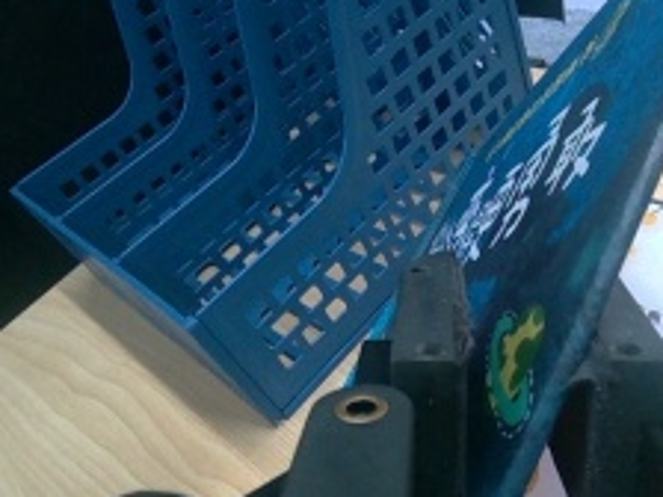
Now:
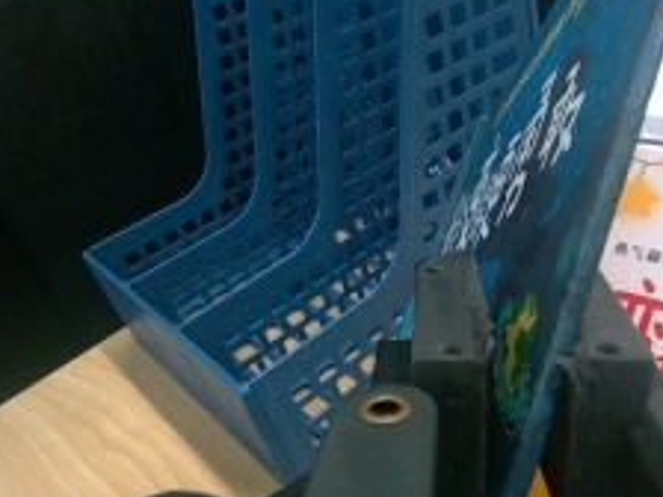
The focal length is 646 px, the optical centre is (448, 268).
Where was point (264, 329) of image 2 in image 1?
[220, 249]
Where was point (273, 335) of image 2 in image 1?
[232, 254]
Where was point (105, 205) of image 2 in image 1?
[58, 132]
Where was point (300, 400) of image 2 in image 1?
[266, 321]
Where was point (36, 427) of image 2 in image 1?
[3, 379]
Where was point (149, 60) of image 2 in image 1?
out of view
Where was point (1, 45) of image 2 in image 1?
out of view
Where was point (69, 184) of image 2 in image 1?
[14, 114]
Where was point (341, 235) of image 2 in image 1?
[289, 133]
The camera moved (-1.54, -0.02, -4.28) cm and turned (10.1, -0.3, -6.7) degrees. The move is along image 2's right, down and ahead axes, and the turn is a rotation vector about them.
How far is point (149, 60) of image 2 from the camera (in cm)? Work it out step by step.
In image 1: out of view, so can't triangulate
Depth ~ 116.6 cm
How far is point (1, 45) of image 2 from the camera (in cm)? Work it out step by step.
In image 1: out of view, so can't triangulate
Depth ~ 101.7 cm
